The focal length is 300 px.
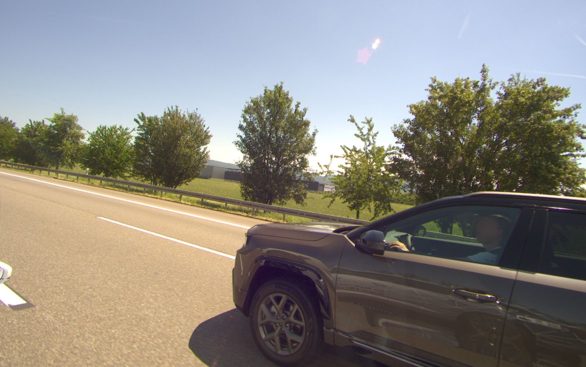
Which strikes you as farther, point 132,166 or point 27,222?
point 132,166

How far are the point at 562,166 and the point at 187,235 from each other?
48.2 feet

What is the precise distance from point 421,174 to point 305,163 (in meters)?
7.34

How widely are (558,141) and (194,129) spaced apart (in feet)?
80.3

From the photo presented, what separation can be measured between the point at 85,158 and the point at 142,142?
428 inches

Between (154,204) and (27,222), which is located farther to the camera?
(154,204)

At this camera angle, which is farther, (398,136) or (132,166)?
(132,166)

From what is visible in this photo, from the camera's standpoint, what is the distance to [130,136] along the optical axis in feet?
117

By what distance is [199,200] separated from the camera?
2214 centimetres

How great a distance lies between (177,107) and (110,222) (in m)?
21.9

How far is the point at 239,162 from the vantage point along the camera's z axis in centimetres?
2059

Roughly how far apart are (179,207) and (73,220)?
7.80m

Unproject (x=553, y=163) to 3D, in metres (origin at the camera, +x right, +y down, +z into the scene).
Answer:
(11.12, -1.15, 12.93)

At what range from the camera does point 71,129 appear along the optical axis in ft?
130

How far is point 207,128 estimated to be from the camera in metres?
26.8

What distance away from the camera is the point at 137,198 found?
18.0 meters

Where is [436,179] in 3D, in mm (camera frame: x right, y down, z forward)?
(7467, -645, 15825)

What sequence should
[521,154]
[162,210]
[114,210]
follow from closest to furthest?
[114,210], [162,210], [521,154]

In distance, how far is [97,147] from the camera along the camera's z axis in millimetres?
33711

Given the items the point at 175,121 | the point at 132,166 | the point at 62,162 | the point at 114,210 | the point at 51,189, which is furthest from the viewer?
the point at 62,162

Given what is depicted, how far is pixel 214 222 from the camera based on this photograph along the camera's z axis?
1181 cm

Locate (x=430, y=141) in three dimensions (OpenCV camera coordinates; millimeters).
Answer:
(7151, -2550, 15838)

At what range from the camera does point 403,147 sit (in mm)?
18142
